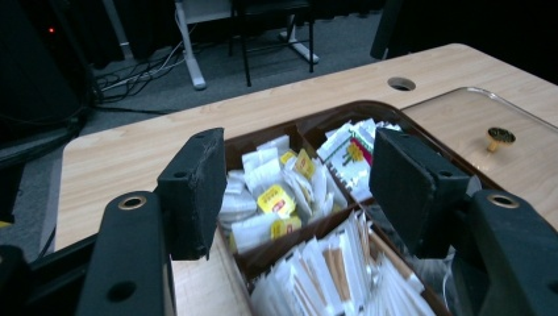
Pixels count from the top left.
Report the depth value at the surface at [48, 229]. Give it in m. Looking through the camera, the surface at [48, 229] is about 1.06 m away.
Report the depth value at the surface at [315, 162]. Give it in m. Looking through the camera, the surface at [315, 162] is about 0.30 m away.
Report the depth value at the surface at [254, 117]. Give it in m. Looking through the camera, the surface at [254, 117] is about 0.45 m away.
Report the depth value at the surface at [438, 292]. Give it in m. Looking through the camera, the surface at [438, 292] is about 0.21 m away.
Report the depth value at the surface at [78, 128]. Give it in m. Looking through the camera, the surface at [78, 128] is about 1.46 m away.
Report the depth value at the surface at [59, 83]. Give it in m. Looking through the camera, the surface at [59, 83] is about 1.34 m away.
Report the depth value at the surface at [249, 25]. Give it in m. The estimated depth of the surface at [249, 25] from the camera is 2.21 m.
